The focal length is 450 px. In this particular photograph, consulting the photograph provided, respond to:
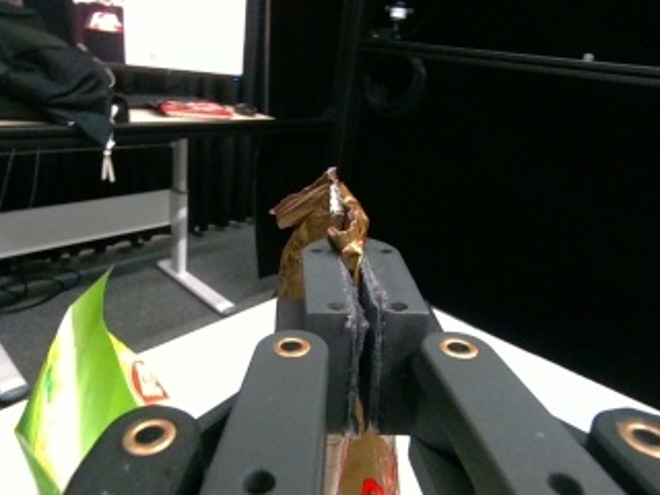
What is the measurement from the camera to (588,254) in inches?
49.86

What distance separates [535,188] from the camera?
4.313ft

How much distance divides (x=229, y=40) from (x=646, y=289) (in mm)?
1580

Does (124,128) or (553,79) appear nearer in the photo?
(124,128)

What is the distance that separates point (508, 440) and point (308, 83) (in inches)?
61.07

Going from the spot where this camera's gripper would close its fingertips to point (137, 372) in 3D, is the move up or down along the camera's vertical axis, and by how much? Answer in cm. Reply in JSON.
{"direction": "down", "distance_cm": 5.2}

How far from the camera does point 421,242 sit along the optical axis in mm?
1589

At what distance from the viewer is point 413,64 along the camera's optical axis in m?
1.454

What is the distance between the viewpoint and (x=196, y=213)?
91.70 inches

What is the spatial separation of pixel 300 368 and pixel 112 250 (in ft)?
7.339

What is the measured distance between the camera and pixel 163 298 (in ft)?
5.766

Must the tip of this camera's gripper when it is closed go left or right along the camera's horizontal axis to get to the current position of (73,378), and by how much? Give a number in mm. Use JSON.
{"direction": "left", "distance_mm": 124}

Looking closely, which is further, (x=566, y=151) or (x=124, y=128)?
(x=566, y=151)

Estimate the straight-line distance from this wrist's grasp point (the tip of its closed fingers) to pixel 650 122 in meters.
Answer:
1.305

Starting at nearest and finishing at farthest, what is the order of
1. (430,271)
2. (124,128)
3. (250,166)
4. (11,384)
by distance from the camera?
(124,128) → (11,384) → (430,271) → (250,166)

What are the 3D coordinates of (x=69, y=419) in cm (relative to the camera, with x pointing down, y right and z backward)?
(7.6, -11.4, -18.9)

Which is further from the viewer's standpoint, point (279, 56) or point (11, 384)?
point (279, 56)

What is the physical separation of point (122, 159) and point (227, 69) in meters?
0.550

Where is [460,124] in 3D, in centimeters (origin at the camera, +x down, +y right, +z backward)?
(-38.0, 40.4, -140.5)

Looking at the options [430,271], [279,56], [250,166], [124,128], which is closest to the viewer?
[124,128]

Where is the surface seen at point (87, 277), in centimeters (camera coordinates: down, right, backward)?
(12.5, -101.7, -182.3)

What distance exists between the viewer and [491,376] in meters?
0.065

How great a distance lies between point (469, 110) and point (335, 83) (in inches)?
17.74

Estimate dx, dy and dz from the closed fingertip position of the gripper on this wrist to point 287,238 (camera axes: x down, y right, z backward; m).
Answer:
(-0.042, -0.163, -1.558)

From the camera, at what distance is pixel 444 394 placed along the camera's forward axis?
6.4 cm

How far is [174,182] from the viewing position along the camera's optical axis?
1.763m

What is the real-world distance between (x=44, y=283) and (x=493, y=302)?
1.689 metres
